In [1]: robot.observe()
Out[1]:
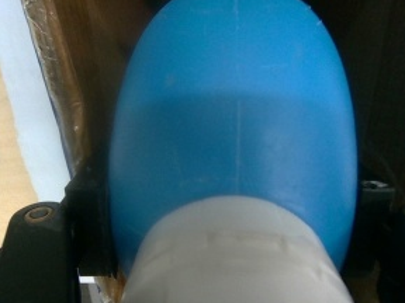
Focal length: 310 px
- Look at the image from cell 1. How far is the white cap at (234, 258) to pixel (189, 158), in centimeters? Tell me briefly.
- About 2.4 centimetres.
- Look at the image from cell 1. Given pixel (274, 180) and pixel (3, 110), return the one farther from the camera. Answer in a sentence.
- I'd go with pixel (3, 110).
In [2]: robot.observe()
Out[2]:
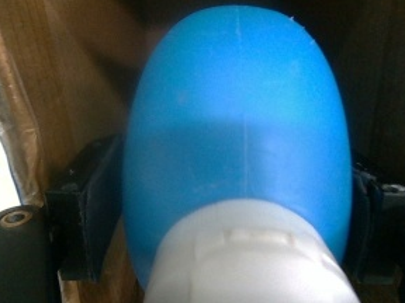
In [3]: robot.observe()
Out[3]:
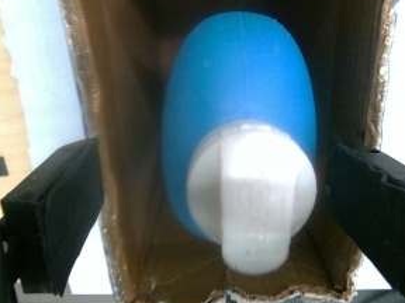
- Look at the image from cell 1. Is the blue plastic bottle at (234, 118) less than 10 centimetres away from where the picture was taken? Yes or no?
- yes
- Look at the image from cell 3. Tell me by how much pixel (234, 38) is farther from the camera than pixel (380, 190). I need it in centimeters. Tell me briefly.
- Roughly 2.2 centimetres farther from the camera.
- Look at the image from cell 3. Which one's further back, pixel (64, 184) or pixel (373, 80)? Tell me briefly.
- Probably pixel (373, 80).
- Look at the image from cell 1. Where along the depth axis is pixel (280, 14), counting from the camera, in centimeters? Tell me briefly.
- Close to 7.0 centimetres.
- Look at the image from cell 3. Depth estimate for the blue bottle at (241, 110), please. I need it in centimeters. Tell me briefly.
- Somewhere near 8.7 centimetres.
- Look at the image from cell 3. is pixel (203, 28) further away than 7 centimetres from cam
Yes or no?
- yes
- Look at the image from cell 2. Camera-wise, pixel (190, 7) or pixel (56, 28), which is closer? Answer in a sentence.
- The nearer one is pixel (56, 28).
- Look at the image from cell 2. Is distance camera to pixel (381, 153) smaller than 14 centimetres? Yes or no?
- yes
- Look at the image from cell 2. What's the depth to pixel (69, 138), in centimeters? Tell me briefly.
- Estimated at 7.7 centimetres.
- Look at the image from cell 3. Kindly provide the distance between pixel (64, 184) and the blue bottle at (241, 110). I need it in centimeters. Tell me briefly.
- Just about 5.0 centimetres.
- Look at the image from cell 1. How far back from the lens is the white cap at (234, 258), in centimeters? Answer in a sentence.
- The camera is 5.0 centimetres from the white cap at (234, 258).
